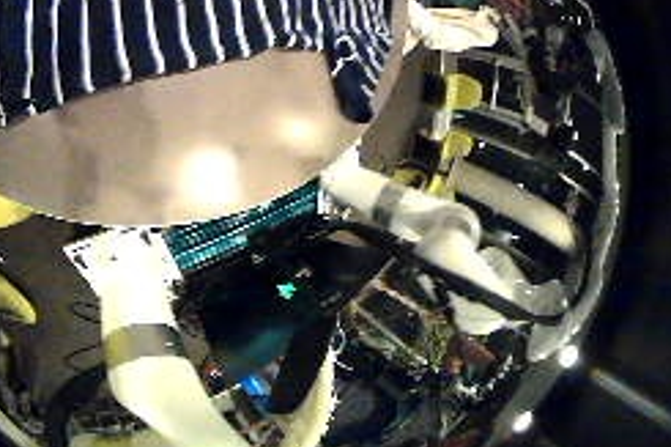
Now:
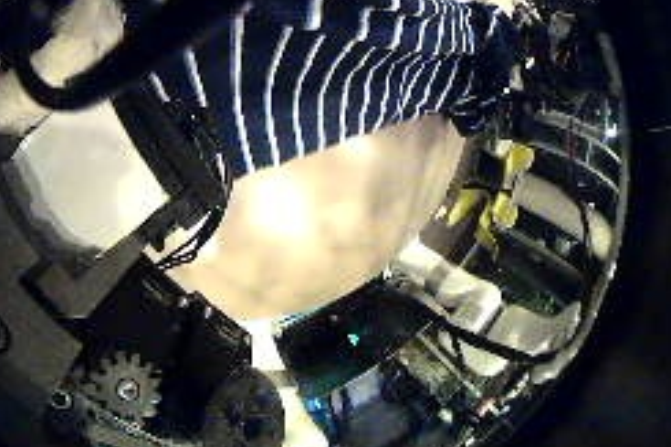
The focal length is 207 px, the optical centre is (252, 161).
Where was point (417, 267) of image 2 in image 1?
[359, 194]
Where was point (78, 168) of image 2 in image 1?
out of view
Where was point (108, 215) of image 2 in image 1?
out of view
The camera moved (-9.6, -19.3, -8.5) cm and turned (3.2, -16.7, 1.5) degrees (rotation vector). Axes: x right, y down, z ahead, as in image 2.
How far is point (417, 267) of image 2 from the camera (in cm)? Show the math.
Match in image 1: (359, 194)
Lens distortion: too large to triangulate
Depth ≈ 38.7 cm
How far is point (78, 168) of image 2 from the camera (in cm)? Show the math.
Match in image 1: out of view, so can't triangulate
Depth ≈ 17.0 cm
